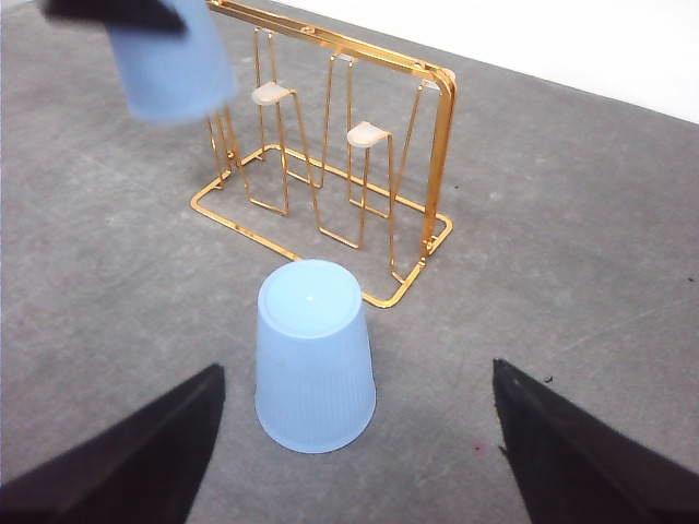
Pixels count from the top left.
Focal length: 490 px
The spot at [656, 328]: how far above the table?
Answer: 0.0 cm.
